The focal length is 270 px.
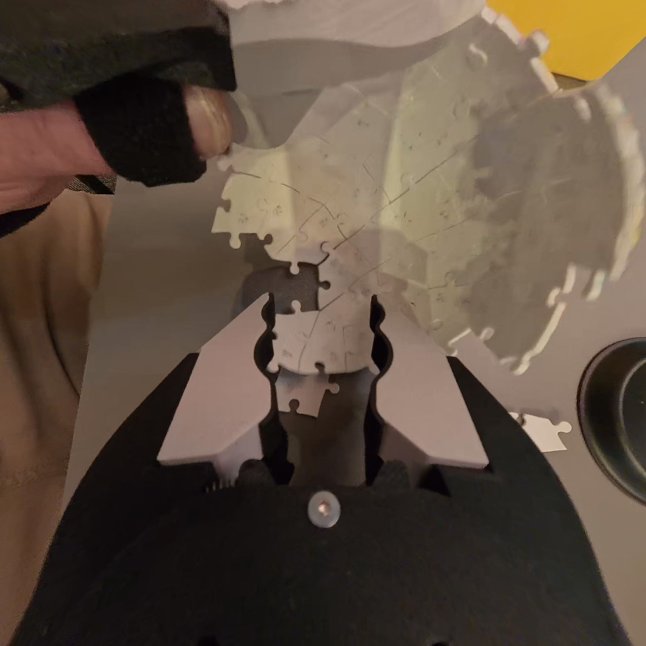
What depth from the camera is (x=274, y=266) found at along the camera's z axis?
0.542 feet

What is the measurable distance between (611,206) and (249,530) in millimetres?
106

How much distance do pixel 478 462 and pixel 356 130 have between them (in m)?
0.128

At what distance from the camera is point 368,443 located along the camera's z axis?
0.472 ft

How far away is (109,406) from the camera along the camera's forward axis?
0.483ft

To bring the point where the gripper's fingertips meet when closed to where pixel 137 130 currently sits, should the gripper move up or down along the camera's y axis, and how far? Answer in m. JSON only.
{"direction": "up", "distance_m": 0.028}

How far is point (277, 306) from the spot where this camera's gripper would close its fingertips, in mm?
28

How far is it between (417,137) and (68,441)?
9.50 inches

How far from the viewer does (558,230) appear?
3.11 inches

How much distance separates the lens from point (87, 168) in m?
0.068

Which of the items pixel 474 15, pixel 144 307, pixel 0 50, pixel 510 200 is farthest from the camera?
pixel 144 307

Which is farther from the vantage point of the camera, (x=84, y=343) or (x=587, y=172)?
(x=84, y=343)

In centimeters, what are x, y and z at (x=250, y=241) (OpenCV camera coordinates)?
(-4.5, -5.1, 16.8)

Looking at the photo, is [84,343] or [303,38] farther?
[84,343]

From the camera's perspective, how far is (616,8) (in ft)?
0.514

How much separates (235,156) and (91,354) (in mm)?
133

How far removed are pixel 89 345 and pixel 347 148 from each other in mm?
173

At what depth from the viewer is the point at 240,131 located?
0.263 ft

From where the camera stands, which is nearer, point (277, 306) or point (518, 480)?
point (518, 480)

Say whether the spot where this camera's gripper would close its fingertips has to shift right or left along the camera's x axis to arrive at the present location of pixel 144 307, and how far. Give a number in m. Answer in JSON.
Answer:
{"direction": "left", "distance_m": 0.105}

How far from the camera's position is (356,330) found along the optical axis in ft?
0.500

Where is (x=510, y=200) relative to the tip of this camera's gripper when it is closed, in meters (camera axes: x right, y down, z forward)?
(0.064, -0.027, -0.060)

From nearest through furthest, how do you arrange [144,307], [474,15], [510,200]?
[474,15] < [510,200] < [144,307]

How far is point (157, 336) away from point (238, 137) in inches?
4.67

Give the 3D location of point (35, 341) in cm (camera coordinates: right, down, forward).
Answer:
(-16.8, 1.1, 15.9)

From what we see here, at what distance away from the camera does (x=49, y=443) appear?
6.03 inches

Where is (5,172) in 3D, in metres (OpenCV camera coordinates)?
(-0.081, -0.038, 0.069)
